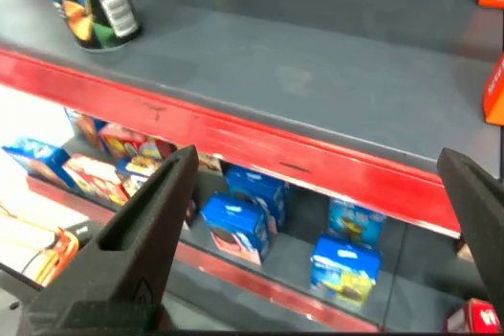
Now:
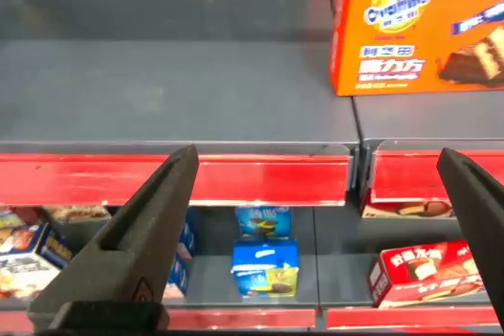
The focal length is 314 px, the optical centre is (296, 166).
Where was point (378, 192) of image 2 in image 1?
out of view
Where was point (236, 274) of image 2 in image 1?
[314, 263]
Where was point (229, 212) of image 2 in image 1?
[323, 202]
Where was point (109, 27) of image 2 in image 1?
[277, 9]
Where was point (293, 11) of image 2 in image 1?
[456, 22]
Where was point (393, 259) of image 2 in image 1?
[483, 314]
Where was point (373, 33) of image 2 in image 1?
out of view
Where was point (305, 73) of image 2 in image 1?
[454, 89]
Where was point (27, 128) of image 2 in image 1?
[196, 83]
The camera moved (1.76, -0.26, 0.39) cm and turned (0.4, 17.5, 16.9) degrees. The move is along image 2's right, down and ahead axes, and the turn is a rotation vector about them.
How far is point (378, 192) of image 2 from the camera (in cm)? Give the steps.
Same point in image 1: out of view, so can't triangulate
Estimated depth ~ 23.8 cm
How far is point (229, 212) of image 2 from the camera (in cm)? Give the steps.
Same point in image 1: (323, 202)
Lens distortion: small
With the camera's turn undone = (323, 202) rotated by (-0.4, -17.5, -16.9) degrees = (237, 210)
Parallax in x = 237 - 229 = 8 px, too small to triangulate
Estimated depth ~ 69.3 cm
